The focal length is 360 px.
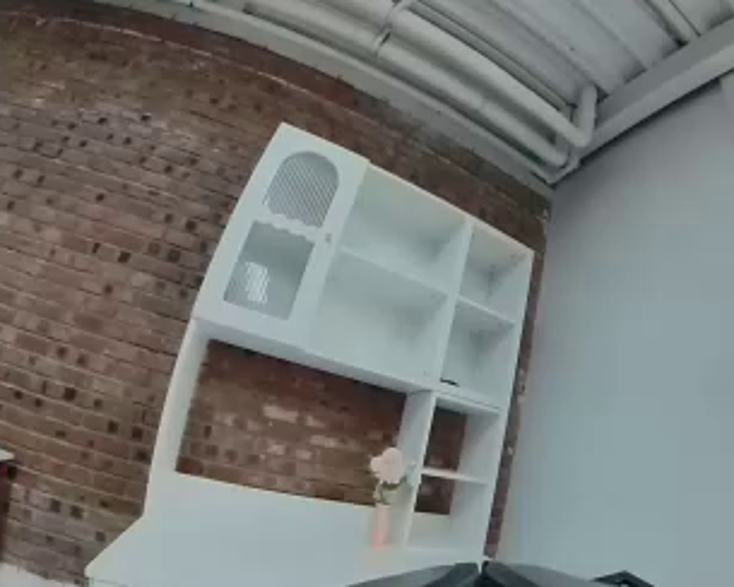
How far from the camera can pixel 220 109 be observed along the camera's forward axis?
57.62 inches

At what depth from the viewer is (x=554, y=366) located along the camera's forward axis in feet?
4.493

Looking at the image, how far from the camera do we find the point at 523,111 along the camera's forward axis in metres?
1.539

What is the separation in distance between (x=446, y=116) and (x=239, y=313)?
1283 millimetres

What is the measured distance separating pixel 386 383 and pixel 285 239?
0.538 meters

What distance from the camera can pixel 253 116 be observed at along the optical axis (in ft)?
4.906

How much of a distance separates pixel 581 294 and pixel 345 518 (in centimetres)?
128.9

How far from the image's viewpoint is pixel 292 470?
1.162m

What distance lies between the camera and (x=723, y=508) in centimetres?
52.1

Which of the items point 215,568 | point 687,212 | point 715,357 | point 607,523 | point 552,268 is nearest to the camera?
point 215,568

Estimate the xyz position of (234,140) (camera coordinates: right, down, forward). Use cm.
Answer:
(-51.7, -59.0, 144.3)

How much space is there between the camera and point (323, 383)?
1275 millimetres

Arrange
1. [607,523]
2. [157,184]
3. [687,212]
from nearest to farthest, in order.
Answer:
[607,523]
[687,212]
[157,184]

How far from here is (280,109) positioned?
1.537m

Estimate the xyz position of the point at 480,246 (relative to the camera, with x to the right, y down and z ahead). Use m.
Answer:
(0.419, -0.190, 1.364)

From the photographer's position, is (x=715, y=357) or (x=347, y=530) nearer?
(x=715, y=357)

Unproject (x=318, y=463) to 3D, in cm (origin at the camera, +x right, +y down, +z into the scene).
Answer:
(-18.7, 56.9, 119.0)

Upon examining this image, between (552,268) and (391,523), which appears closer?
(391,523)

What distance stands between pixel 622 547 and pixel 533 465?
1.730ft

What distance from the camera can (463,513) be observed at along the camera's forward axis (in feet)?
3.527

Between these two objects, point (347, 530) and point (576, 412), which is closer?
point (347, 530)

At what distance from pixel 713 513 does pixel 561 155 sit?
5.187 feet

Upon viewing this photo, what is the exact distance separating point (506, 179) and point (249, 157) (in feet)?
3.923
